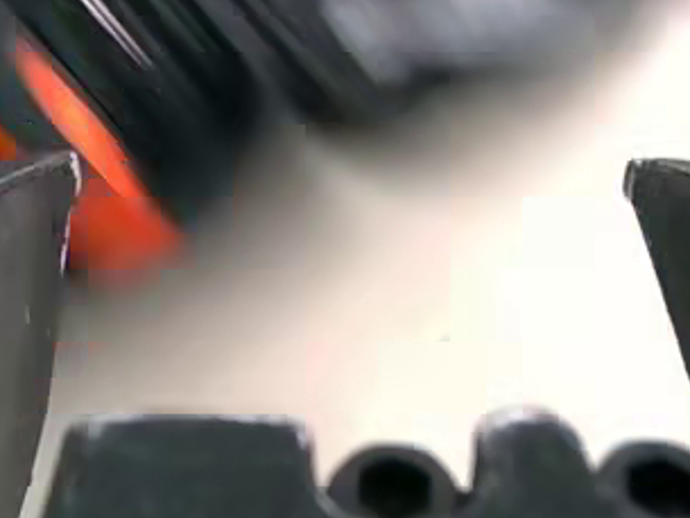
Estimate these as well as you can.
Question: Checking: how far is the spot at pixel (39, 114) from my camera right now, in cm?
Answer: 17.7cm

Question: How long would a straight line from the spot at pixel (35, 376) to the spot at pixel (168, 157) be, in cm?
Answer: 10.3cm

Question: Give the depth of the spot at pixel (222, 3) relative to the camera. Answer in cm.
Answer: 19.8cm

Question: From the viewpoint of this shot, is the spot at pixel (89, 5) under 10cm away? Reply YES or NO.
Answer: NO

Question: Under 10cm from the camera, the spot at pixel (306, 55)? Reply YES or NO.
Answer: NO

Question: Report the depth value at the spot at pixel (225, 175). Answer in cm.
Answer: 19.0cm

Question: what is distance of the spot at pixel (168, 157) to the camera
Answer in cm.
Answer: 18.2cm

Question: Checking: how far is the spot at pixel (35, 376) from my camera right now, in cm?
Answer: 8.4cm

